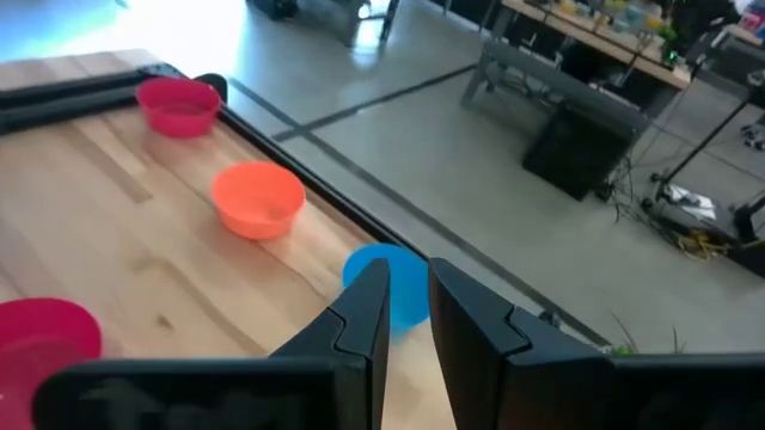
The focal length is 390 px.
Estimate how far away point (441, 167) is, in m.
2.406
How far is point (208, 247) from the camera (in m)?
0.480
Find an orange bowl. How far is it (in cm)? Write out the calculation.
Location: (258, 191)
Opposite edges: (215, 179), (293, 218)
Apparent span = √((293 − 215)² + (218 − 179)²) = 87 px
Actual span ≈ 11.3 cm
Distance from the camera = focal length × actual span ÷ apparent span = 390 × 11.3 ÷ 87 = 50.7 cm
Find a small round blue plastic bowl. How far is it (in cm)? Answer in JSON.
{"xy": [410, 308], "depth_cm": 48.1}
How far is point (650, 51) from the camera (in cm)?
247.3
